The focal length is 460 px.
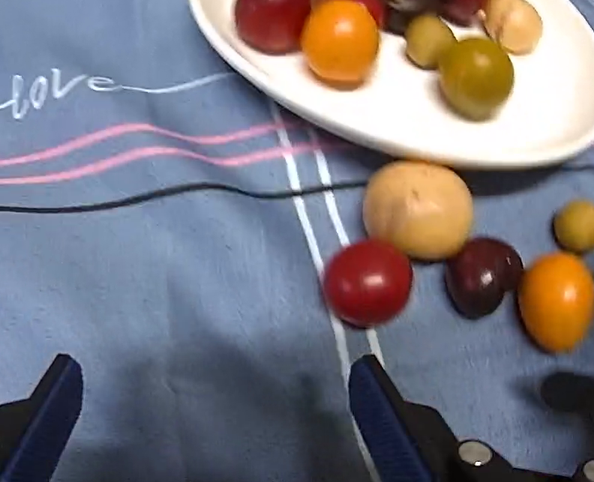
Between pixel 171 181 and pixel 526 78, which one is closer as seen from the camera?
pixel 171 181

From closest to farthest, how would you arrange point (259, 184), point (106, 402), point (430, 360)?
1. point (106, 402)
2. point (430, 360)
3. point (259, 184)

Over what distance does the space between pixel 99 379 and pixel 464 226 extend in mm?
147

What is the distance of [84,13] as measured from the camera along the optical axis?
241 millimetres

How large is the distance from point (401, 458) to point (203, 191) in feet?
0.441

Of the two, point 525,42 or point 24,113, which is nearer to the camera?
point 24,113

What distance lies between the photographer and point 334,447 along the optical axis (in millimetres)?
149

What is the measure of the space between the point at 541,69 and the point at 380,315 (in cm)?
20.2

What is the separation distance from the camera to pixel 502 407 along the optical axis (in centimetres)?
16.1

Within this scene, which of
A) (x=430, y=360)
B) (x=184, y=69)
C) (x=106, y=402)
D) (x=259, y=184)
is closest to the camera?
(x=106, y=402)

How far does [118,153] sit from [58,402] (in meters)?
0.130

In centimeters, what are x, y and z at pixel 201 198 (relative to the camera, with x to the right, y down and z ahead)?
(-3.9, -1.8, 18.5)

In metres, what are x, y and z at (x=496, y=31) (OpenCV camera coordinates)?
(0.126, -0.124, 0.241)

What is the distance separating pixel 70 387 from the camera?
0.095m

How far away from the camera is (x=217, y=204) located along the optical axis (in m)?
0.185

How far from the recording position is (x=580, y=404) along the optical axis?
0.436 feet

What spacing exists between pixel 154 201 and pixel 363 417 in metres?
0.123

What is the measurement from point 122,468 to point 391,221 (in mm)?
130

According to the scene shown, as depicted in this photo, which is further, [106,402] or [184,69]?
[184,69]

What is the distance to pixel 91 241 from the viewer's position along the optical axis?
0.174m

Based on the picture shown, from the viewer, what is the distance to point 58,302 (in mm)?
160

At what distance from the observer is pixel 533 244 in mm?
196

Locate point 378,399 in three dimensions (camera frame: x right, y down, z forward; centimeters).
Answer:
(1.9, 3.5, 9.9)
